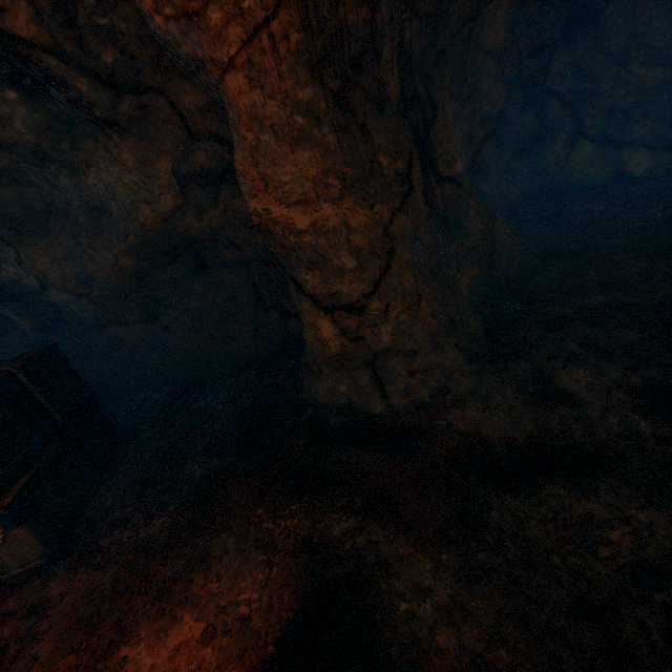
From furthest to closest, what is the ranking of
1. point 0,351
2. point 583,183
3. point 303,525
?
point 583,183
point 0,351
point 303,525

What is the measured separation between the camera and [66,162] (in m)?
4.90

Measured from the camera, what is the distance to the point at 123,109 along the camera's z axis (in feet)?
13.1

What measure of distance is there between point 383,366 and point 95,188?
524cm

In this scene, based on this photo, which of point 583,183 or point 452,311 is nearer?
point 452,311

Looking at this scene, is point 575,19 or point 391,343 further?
point 575,19

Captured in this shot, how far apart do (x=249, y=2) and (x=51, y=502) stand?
4.96 meters

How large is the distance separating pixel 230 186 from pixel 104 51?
1.76 m

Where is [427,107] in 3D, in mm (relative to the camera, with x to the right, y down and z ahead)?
(1319, -3279, 4824)

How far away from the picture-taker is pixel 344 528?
8.61 feet

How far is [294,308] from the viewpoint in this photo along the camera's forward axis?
5.46 m

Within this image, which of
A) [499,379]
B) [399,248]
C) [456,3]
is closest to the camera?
[499,379]

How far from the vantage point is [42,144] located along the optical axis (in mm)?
4609

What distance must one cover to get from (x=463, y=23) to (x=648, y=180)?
20.1ft

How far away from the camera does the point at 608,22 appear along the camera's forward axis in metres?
6.84

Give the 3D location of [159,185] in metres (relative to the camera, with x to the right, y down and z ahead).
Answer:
(-2.52, -2.14, 4.78)

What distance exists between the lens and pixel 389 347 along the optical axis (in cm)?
358

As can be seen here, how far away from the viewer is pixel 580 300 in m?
4.35

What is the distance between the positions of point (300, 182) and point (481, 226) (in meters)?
3.64

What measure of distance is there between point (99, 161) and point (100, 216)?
0.93m

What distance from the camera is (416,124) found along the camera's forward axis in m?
4.72

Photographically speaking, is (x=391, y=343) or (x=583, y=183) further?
(x=583, y=183)

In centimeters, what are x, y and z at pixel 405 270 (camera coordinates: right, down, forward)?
(75, -70, 360)
